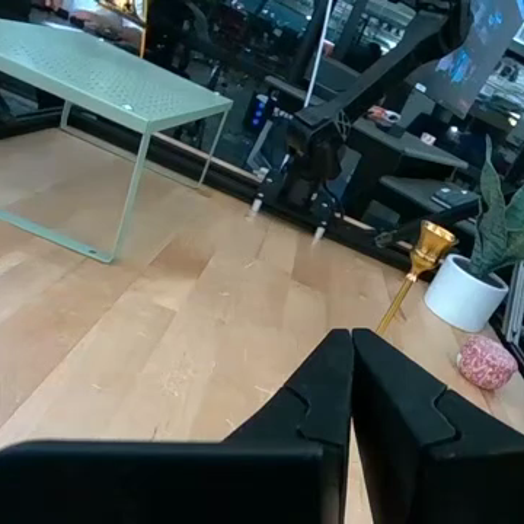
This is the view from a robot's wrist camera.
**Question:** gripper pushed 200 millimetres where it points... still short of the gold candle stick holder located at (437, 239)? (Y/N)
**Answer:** Y.

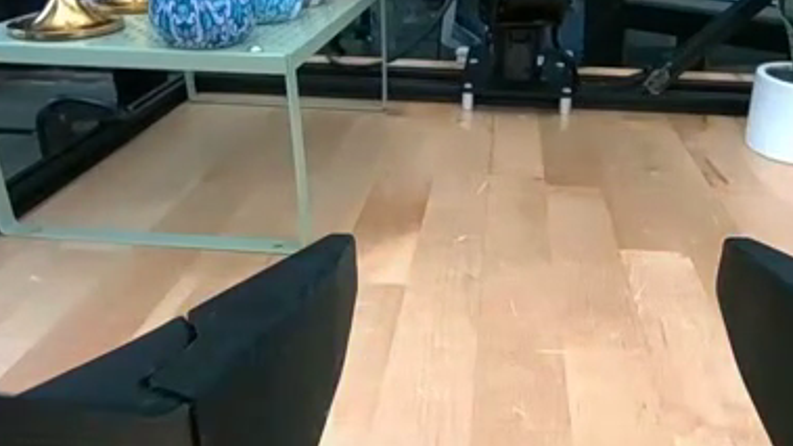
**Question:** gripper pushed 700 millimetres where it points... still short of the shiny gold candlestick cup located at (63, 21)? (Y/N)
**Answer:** N.

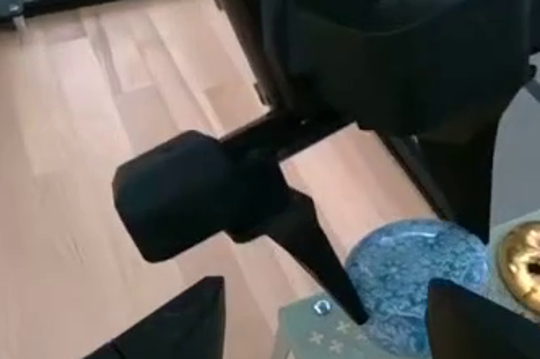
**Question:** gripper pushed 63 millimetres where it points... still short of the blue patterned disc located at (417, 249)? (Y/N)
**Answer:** Y.

